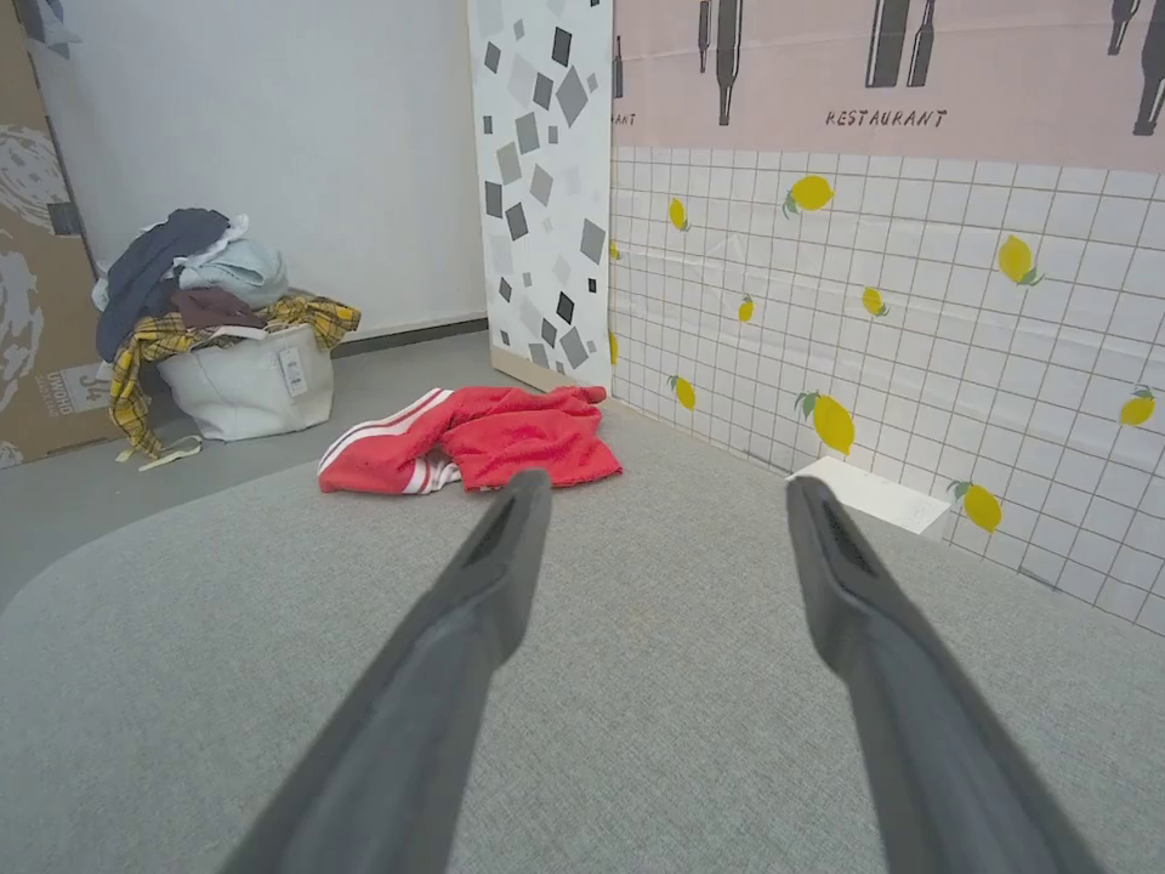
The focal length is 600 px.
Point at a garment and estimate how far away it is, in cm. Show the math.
Position in the image: (470, 435)
Edge pixels: (331, 446), (595, 432)
Size in pixels = √((595 − 331)² + (446 − 432)²) = 264 px
Real size ≈ 21.0 cm
Distance = focal length × real size / size in pixels = 600 × 21.0 / 264 = 47.7 cm
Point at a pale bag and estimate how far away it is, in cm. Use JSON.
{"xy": [249, 386], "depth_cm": 132.3}
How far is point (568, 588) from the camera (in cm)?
35.9
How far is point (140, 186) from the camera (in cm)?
141.5
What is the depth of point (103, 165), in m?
1.352
